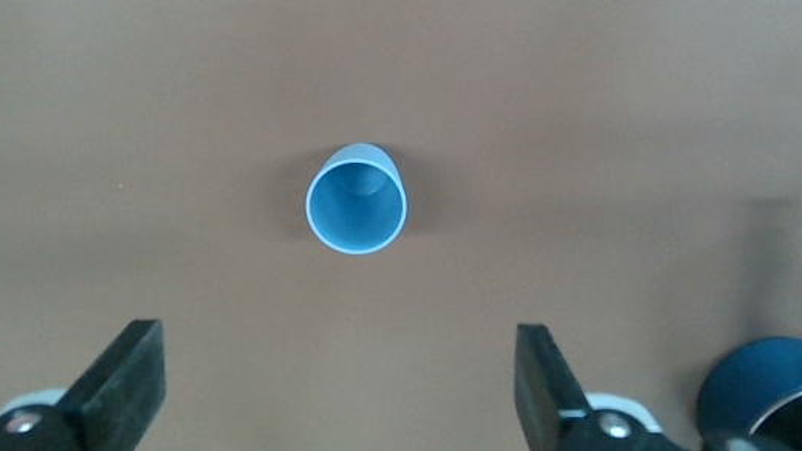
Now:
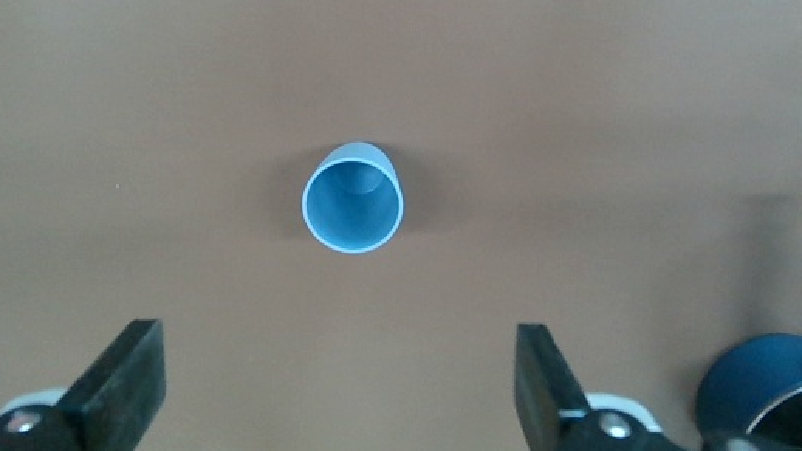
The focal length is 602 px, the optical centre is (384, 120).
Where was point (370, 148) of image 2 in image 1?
[374, 149]
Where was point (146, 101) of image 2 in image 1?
[150, 101]
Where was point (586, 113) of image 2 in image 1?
[588, 116]
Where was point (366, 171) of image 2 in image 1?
[369, 172]
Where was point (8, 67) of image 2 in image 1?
[12, 66]
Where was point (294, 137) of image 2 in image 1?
[298, 138]
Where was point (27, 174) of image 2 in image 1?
[30, 173]
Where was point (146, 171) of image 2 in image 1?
[149, 171]
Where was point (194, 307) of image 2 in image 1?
[196, 308]
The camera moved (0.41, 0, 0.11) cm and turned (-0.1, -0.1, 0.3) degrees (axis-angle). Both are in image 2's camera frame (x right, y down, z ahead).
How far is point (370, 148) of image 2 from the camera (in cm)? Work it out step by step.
Same point in image 1: (374, 149)
Lens distortion: small
Without the rotation = (374, 149) rotated by (0.1, 0.1, -0.3) degrees = (375, 148)
Disparity in x = 375 − 370 = 5 px, too small to triangulate
Depth ≈ 54.3 cm
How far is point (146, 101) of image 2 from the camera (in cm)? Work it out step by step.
Same point in image 1: (150, 101)
Lens distortion: small
Without the rotation = (150, 101) rotated by (0.1, 0.1, -0.3) degrees = (151, 101)
Disparity in x = 151 − 146 = 5 px, too small to triangulate
Depth ≈ 55.7 cm
